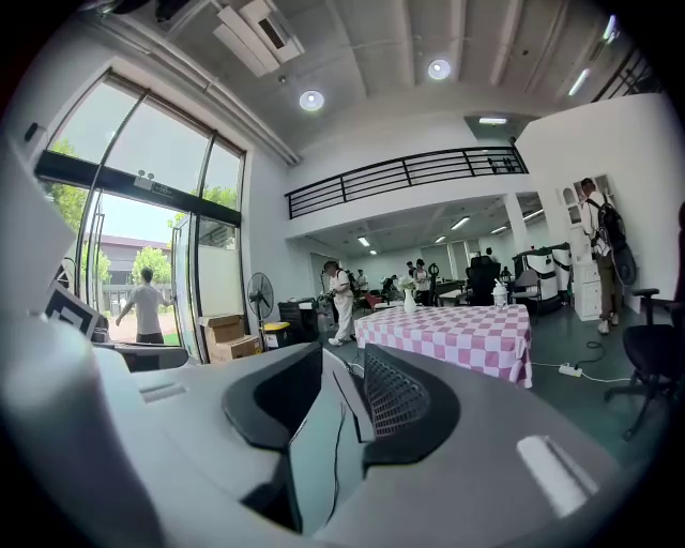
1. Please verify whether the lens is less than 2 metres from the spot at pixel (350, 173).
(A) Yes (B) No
B
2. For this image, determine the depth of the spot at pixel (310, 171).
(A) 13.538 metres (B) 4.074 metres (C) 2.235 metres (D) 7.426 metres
B
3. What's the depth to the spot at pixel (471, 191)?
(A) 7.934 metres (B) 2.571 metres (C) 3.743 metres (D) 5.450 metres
B
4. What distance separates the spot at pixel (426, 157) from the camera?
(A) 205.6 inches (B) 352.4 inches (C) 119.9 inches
C
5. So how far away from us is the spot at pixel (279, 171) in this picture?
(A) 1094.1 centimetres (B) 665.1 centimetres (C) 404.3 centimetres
C
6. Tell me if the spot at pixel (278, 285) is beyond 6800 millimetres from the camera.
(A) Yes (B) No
B
